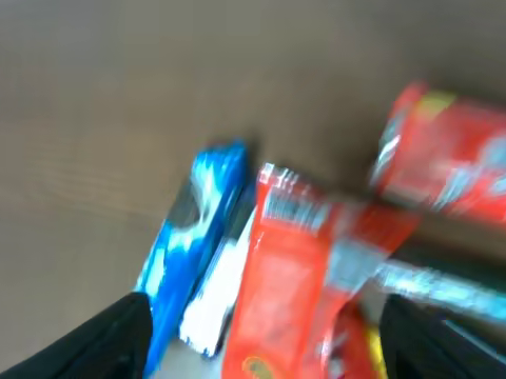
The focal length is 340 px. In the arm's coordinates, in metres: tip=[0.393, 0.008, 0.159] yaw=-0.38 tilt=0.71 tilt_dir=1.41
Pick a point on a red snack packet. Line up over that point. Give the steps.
Red snack packet: pixel (313, 262)
Going straight down, the gripper lands at: (297, 288)
Error right in the image ≈ 0.011 m
Error up in the image ≈ 0.015 m
Image right, in the arm's axes = (cos(yaw), sin(yaw)) = (cos(-0.38), sin(-0.38)) = (0.929, -0.371)
Image up, in the arm's axes = (-sin(yaw), cos(yaw)) = (0.371, 0.929)
Move = error right × image right + error up × image up = 0.011 × (0.929, -0.371) + 0.015 × (0.371, 0.929) = (0.016, 0.010) m
Goal = tip + move = (0.393, 0.008) + (0.016, 0.010) = (0.409, 0.018) m
Length of the move = √(0.016² + 0.010²) = 0.019 m
Lined up to begin with (within 0.02 m)? 0.019 < 0.02, so yes
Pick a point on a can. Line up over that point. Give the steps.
Can: pixel (486, 163)
Going straight down, the gripper lands at: (297, 288)
Error right in the image ≈ 0.107 m
Error up in the image ≈ 0.069 m
Image right, in the arm's axes = (cos(yaw), sin(yaw)) = (cos(-0.38), sin(-0.38)) = (0.929, -0.371)
Image up, in the arm's axes = (-sin(yaw), cos(yaw)) = (0.371, 0.929)
Move = error right × image right + error up × image up = 0.107 × (0.929, -0.371) + 0.069 × (0.371, 0.929) = (0.125, 0.024) m
Goal = tip + move = (0.393, 0.008) + (0.125, 0.024) = (0.518, 0.032) m
Length of the move = √(0.125² + 0.024²) = 0.127 m
Lined up to begin with (within 0.02 m)? 0.127 ≥ 0.02, so no
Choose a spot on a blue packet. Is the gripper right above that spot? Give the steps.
Blue packet: pixel (191, 232)
Going straight down, the gripper lands at: (297, 288)
Error right in the image ≈ -0.074 m
Error up in the image ≈ 0.036 m
Image right, in the arm's axes = (cos(yaw), sin(yaw)) = (cos(-0.38), sin(-0.38)) = (0.929, -0.371)
Image up, in the arm's axes = (-sin(yaw), cos(yaw)) = (0.371, 0.929)
Move = error right × image right + error up × image up = -0.074 × (0.929, -0.371) + 0.036 × (0.371, 0.929) = (-0.055, 0.061) m
Goal = tip + move = (0.393, 0.008) + (-0.055, 0.061) = (0.338, 0.069) m
Length of the move = √((-0.055)² + 0.061²) = 0.082 m
Lined up (within 0.02 m)? 0.082 ≥ 0.02, so no
